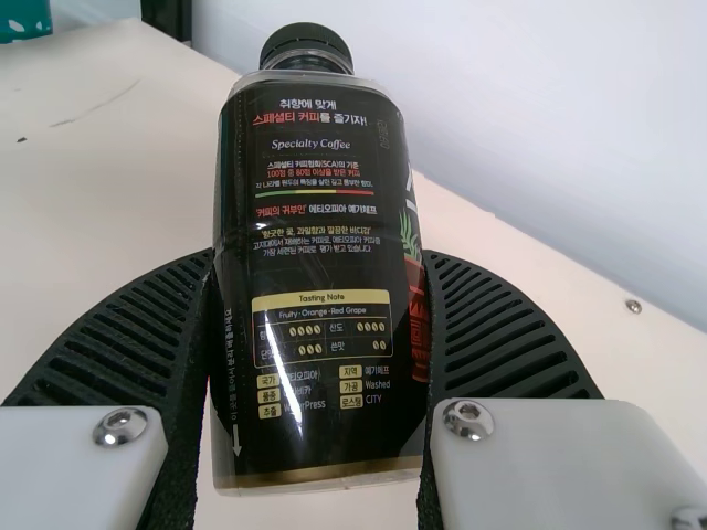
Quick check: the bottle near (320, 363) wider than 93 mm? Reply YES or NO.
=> NO.
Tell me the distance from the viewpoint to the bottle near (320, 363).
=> 91 mm.
